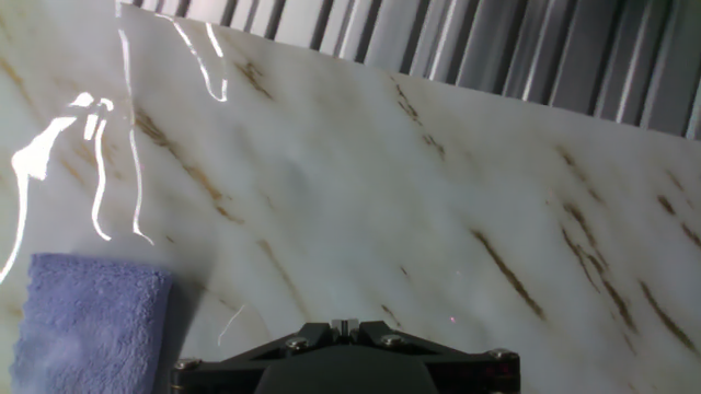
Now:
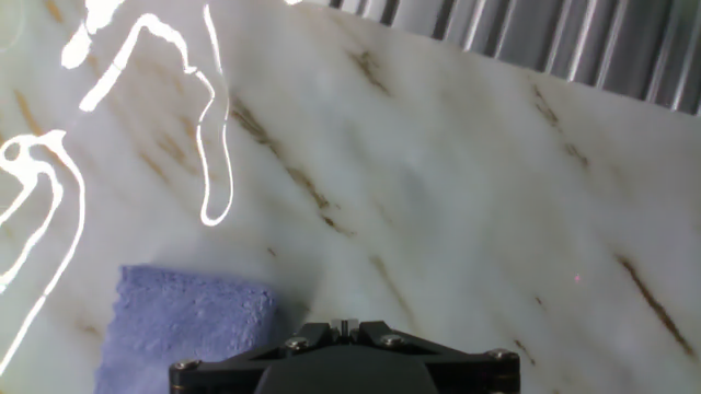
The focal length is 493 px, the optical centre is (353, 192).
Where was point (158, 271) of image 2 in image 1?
[63, 256]
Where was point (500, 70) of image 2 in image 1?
[367, 74]
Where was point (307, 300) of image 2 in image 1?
[203, 280]
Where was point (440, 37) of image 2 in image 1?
[317, 48]
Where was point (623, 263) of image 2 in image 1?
[478, 236]
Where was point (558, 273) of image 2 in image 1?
[422, 248]
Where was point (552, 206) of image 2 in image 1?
[415, 190]
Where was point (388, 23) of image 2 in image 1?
[271, 38]
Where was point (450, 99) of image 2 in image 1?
[325, 101]
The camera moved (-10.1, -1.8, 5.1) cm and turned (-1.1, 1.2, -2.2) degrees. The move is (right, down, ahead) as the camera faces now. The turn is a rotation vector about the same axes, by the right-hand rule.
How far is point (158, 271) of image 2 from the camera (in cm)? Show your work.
Same point in image 1: (63, 256)
Lens distortion: small
With the camera's turn undone = (63, 256) rotated by (1.1, -1.2, 2.2) degrees = (47, 236)
Disparity in x = 47 - 158 = -111 px
Pixels from centre = 47 - 353 = -306 px
Depth = (focal length · move right - pixels from centre · move ahead) / disparity = (493 · (-10.1) - (-306) · 5.1) / (-111) = (-4979.3 - (-1560.6)) / (-111) = -3418.7 / (-111) = 30.8 cm
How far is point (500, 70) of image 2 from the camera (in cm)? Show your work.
Same point in image 1: (367, 74)
Lens distortion: small
With the camera's turn undone = (367, 74) rotated by (1.1, -1.2, 2.2) degrees = (361, 64)
Disparity in x = 361 - 500 = -139 px
Pixels from centre = 361 - 353 = 8 px
Depth = (focal length · move right - pixels from centre · move ahead) / disparity = (493 · (-10.1) - 8 · 5.1) / (-139) = (-4979.3 - 40.8) / (-139) = -5020.1 / (-139) = 36.1 cm
